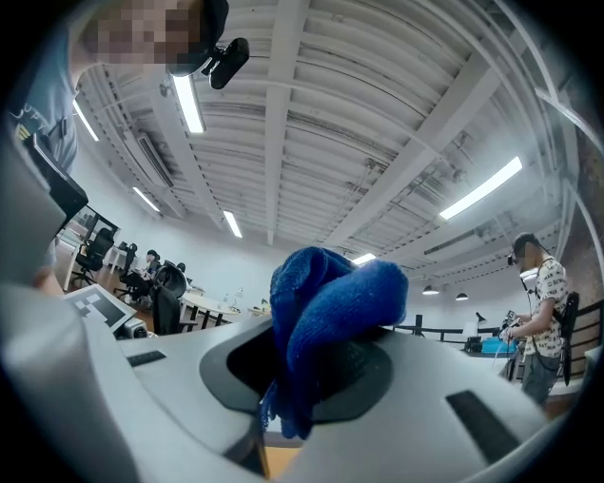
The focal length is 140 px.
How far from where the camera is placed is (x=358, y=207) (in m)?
2.233

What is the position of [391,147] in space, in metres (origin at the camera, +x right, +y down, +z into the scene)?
(1.048, -1.098, 1.349)

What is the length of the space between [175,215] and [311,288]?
18.243 feet

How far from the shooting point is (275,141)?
1.393 metres

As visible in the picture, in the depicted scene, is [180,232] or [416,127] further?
[180,232]

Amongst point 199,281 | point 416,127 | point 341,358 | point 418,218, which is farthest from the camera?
point 199,281

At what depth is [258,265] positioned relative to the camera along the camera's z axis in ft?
12.203

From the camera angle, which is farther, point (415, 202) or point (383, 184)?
point (415, 202)

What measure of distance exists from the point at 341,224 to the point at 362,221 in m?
0.595

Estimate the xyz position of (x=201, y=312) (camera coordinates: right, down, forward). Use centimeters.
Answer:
(-271.0, 191.2, 318.5)

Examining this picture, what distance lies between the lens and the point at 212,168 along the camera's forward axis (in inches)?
89.15

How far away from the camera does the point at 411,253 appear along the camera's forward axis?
2.736 meters

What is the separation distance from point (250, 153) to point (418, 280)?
5.484 metres

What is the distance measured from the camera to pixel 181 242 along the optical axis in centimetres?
349.9

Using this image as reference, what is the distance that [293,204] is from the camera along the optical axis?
8.895ft

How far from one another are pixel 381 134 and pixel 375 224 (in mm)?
1756

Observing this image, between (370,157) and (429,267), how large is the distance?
358.4 centimetres

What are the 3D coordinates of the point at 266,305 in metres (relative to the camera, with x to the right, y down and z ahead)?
(-0.847, 1.548, 3.251)

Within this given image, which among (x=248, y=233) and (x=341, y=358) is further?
(x=248, y=233)

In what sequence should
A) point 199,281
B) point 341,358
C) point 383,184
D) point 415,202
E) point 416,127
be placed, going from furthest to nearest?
point 199,281 → point 415,202 → point 383,184 → point 416,127 → point 341,358

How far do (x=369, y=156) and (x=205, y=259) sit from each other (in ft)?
14.020

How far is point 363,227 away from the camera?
2.856m

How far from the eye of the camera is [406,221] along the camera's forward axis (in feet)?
7.622
